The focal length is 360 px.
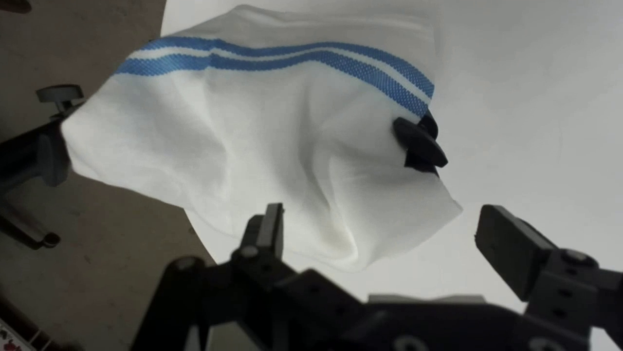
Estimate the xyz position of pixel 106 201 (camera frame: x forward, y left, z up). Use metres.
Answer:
(1.552, 0.896, -0.104)

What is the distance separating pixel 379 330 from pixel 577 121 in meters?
0.457

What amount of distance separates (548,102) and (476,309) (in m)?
0.407

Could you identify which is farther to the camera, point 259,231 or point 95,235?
point 95,235

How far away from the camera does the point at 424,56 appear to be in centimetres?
22.6

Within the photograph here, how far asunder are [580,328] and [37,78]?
1.744 meters

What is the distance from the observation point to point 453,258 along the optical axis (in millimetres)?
535

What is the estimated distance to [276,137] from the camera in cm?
19.0

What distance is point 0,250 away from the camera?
1.824 meters

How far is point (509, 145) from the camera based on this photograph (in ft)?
1.448

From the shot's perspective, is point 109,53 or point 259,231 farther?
point 109,53

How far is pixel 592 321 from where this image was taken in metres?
0.083

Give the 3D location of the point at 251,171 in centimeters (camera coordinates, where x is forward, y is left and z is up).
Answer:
(19.5, 3.4, 0.3)

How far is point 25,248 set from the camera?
1.789 metres

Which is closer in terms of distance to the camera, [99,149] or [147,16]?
[99,149]

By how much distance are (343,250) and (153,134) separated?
12.3 cm

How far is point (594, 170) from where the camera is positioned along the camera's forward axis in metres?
0.436

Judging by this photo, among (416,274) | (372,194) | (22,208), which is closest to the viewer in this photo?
(372,194)

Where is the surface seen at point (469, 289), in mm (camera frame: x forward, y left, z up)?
(557, -243, -176)

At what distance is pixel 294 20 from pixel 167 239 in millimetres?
1550

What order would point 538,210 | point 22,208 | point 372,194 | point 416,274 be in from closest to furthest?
1. point 372,194
2. point 538,210
3. point 416,274
4. point 22,208

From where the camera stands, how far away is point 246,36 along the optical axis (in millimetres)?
217
